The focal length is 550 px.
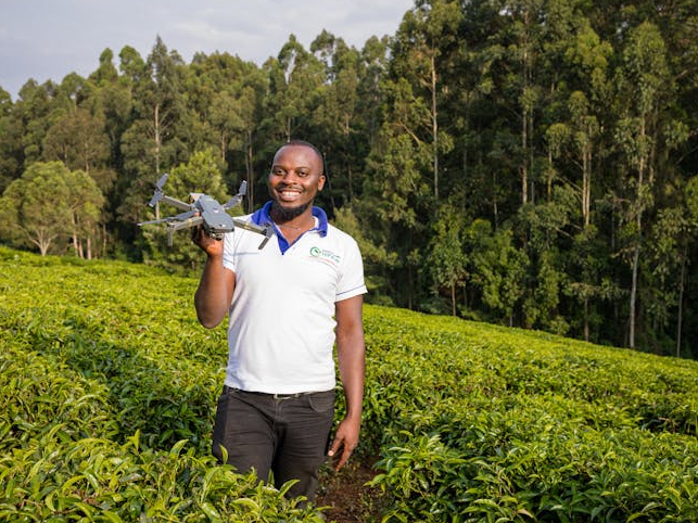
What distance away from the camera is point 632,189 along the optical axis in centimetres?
1867

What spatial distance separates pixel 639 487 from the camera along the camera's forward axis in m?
2.41

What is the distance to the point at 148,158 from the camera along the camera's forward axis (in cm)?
3616

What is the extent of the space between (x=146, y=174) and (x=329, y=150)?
12.5 metres

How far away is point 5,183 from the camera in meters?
44.8

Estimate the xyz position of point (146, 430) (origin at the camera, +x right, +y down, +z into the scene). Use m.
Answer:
(-1.14, 0.95, 3.10)

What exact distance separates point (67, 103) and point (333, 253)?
57.0 m

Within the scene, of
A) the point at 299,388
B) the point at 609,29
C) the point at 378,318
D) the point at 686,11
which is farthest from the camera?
the point at 609,29

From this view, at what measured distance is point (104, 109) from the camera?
4943 centimetres

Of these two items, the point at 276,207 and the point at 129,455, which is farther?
the point at 276,207

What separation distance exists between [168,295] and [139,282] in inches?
99.7

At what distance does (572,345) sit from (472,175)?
12659 mm

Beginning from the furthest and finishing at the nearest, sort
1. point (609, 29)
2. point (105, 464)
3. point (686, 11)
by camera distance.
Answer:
point (609, 29) > point (686, 11) > point (105, 464)

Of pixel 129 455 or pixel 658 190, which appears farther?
pixel 658 190

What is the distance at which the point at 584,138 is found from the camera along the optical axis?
18798 mm

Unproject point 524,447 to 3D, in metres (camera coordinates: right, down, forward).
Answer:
(0.87, 0.92, 2.74)

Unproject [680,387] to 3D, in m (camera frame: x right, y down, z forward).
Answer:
(4.11, 1.57, 6.91)

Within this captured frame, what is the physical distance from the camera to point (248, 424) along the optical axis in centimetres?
220

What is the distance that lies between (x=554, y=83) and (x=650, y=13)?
3.77 meters

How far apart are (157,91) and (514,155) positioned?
975 inches

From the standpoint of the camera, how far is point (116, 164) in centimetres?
4630

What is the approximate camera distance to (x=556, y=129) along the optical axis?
19.2m
